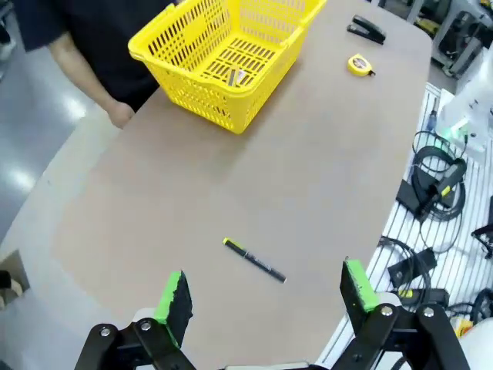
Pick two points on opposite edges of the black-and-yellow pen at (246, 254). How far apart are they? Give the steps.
Physical size: about 13.2 cm
Edge pixels: (224, 240), (285, 280)
Size in the image = sqrt((285 - 224)^2 + (280 - 240)^2) = 73 px
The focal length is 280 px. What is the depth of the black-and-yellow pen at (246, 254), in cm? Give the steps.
Distance from the camera = focal length * physical size / size in the image = 280 * 13.2 / 73 = 50.6 cm
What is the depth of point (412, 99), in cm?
62.3
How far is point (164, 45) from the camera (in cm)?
49.5
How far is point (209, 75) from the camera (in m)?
0.628
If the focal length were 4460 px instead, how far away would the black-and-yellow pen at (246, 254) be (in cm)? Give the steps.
Distance from the camera = focal length * physical size / size in the image = 4460 * 13.2 / 73 = 806.5 cm
